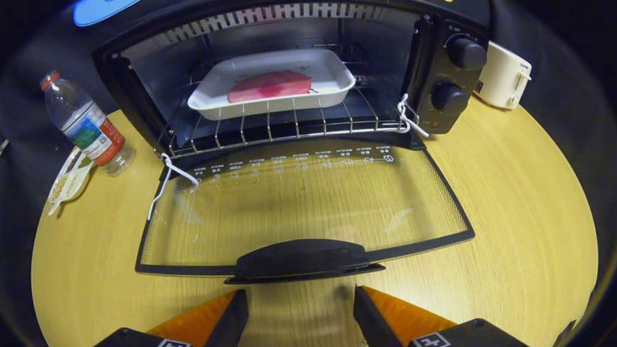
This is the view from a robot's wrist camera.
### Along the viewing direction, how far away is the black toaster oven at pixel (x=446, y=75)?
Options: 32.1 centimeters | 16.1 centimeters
16.1 centimeters

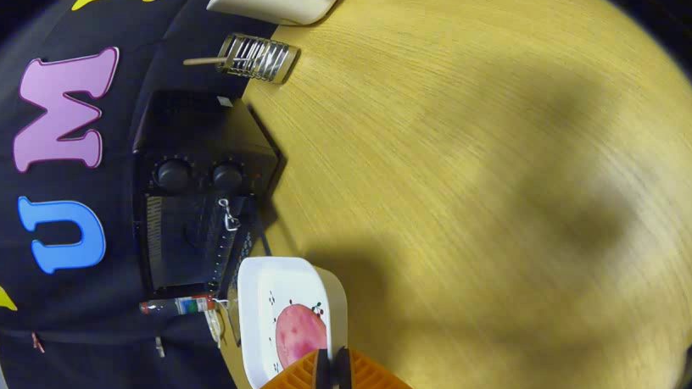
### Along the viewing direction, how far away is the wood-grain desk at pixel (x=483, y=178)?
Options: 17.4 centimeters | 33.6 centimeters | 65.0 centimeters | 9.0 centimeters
17.4 centimeters

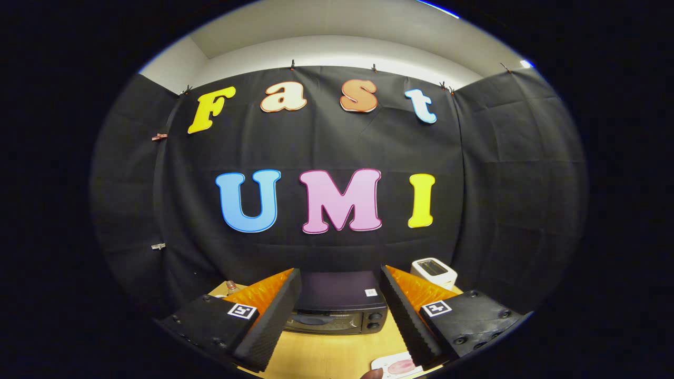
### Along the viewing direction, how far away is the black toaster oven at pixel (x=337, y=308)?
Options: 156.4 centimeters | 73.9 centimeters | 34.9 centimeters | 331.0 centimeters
34.9 centimeters

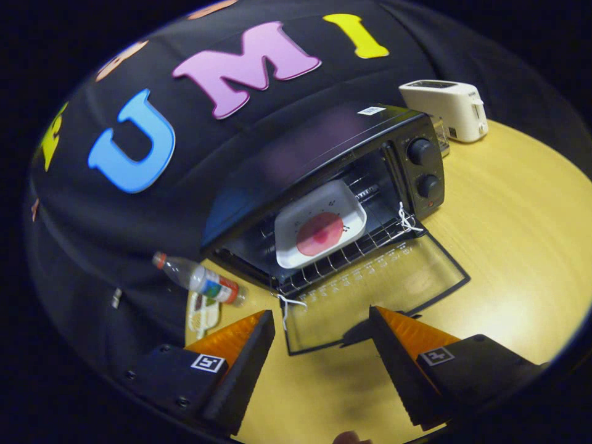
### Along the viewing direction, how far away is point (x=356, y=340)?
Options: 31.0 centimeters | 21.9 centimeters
21.9 centimeters

